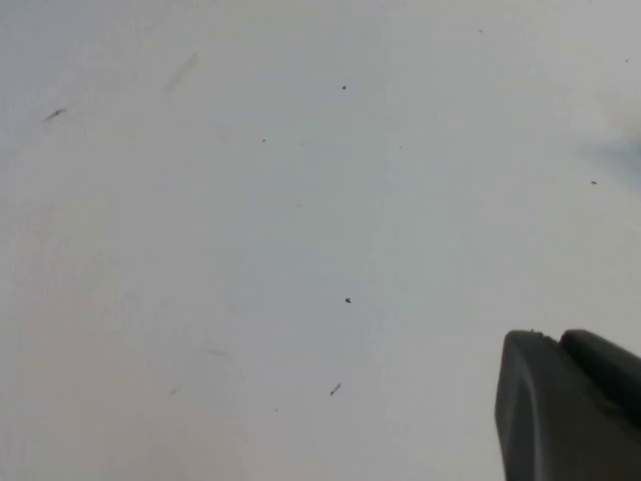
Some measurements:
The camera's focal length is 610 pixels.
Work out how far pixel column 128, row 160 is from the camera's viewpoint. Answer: ~0.349 m
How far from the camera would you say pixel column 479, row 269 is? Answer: ~0.288 m
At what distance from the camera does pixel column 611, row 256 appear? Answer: ~0.293 m
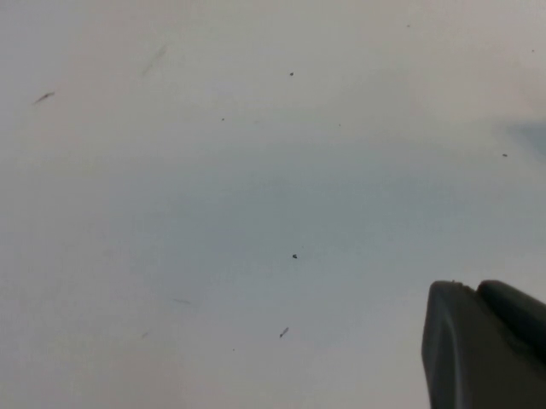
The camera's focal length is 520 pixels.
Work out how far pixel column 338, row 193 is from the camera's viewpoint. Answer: ~0.308 m
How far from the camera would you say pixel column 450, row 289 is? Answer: ~0.104 m
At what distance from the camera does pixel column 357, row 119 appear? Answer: ~0.355 m
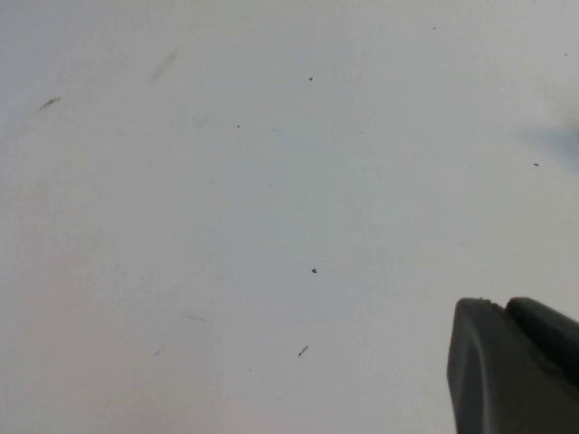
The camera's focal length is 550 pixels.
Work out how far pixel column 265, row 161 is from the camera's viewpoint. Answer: ~0.335 m
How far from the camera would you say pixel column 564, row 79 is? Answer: ~0.390 m
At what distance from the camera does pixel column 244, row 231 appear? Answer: ~0.296 m
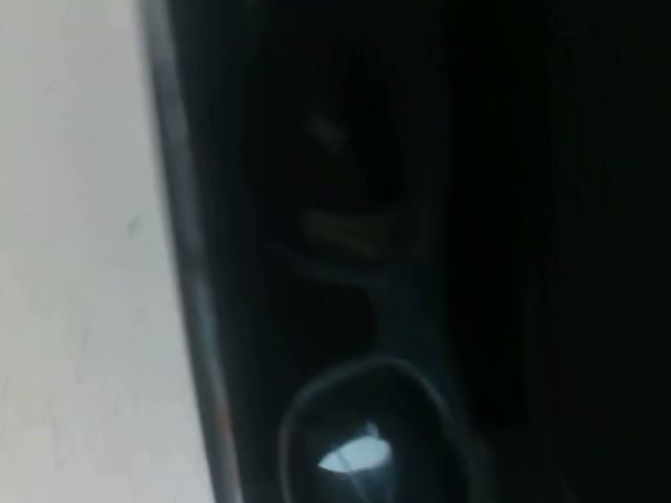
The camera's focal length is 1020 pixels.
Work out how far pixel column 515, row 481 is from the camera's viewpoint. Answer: ~0.100 m
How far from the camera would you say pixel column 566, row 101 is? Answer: ~0.192 m
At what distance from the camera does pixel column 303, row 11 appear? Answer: ~0.189 m
